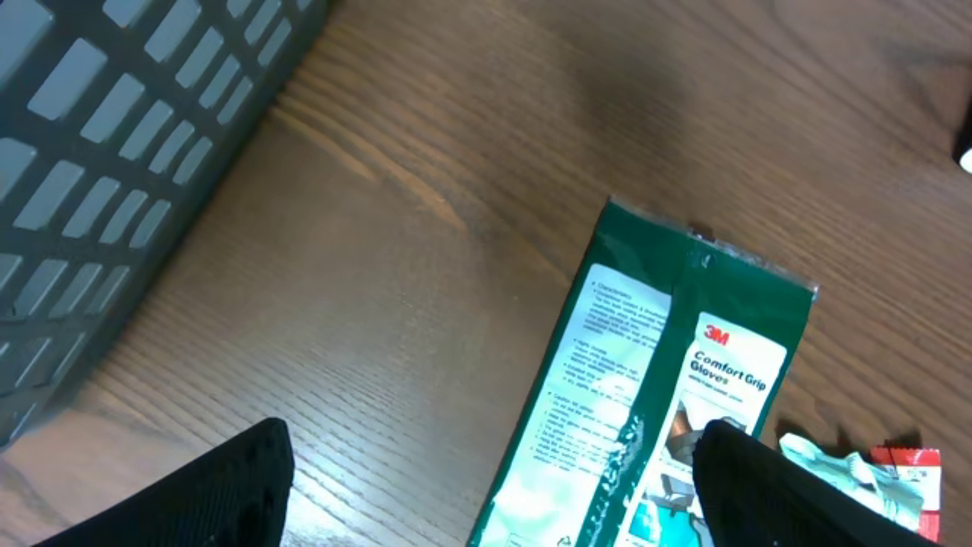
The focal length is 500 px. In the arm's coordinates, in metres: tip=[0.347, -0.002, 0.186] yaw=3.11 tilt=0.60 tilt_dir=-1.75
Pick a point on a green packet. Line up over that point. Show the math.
Green packet: at (684, 319)
Spot straight below the gripper: (453, 375)
Offset right in the image ≈ 0.134 m
Offset up in the image ≈ 0.034 m
Image right, in the arm's axes = (cos(yaw), sin(yaw)) = (cos(3.11), sin(3.11)) = (-1.000, 0.032)
Image up, in the arm's axes = (-sin(yaw), cos(yaw)) = (-0.032, -1.000)
Move = offset right × image right + offset up × image up = 0.134 × (-1.000, 0.032) + 0.034 × (-0.032, -1.000) = (-0.135, -0.030) m
New position = tip + move = (0.347, -0.002) + (-0.135, -0.030) = (0.212, -0.032) m
Length of the move = √((-0.135)² + (-0.030)²) = 0.138 m
Lined up before the move (within 0.02 m)? 0.138 ≥ 0.02, so no
